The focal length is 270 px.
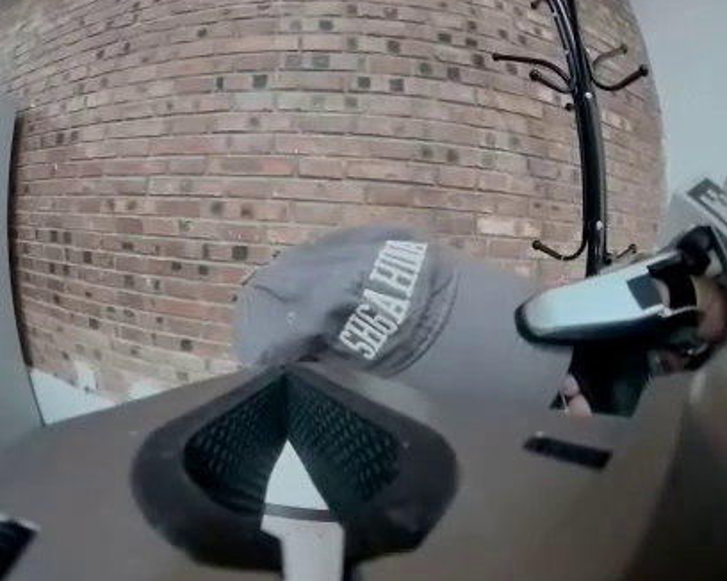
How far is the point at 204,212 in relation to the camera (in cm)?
62.6

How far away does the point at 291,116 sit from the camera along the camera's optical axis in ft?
1.951

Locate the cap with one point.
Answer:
[366, 303]

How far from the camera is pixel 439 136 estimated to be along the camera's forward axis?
2.220 ft

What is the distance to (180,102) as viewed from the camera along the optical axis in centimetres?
51.9

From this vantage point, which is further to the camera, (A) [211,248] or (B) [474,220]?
(B) [474,220]

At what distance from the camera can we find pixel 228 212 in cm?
63.9

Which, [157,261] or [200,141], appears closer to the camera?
[200,141]

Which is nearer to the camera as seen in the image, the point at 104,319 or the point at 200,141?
the point at 200,141

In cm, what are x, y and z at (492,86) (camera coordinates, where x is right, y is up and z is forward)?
(42.6, 57.1, 66.2)

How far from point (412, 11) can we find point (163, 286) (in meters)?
1.141

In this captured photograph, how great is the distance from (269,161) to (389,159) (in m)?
0.322

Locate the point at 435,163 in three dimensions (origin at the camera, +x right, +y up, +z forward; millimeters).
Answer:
(211, 335, 696)

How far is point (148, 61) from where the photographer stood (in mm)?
450

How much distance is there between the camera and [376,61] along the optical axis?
589 millimetres

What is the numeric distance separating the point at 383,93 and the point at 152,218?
2.506ft

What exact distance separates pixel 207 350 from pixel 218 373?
85mm

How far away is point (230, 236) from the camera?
65.7 centimetres
